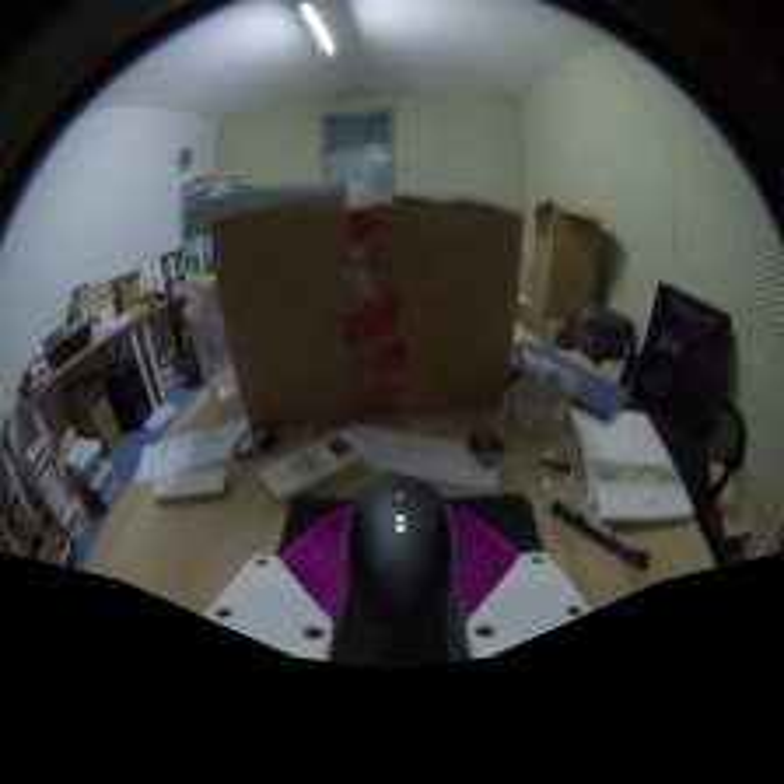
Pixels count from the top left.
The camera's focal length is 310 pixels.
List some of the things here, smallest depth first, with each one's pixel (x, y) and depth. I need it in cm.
- black marker pen: [600, 530], 24.2 cm
- black mouse pad: [509, 516], 28.5 cm
- white notebook: [631, 477], 29.4 cm
- white remote control: [211, 481], 32.1 cm
- white remote control: [302, 470], 34.3 cm
- cardboard box: [320, 330], 37.6 cm
- white paper sheet: [439, 460], 38.2 cm
- white paper sheet: [201, 449], 39.2 cm
- clear plastic bottle: [204, 306], 42.6 cm
- clear glass cup: [537, 404], 43.7 cm
- cardboard box: [568, 239], 153.9 cm
- cardboard box: [544, 330], 184.4 cm

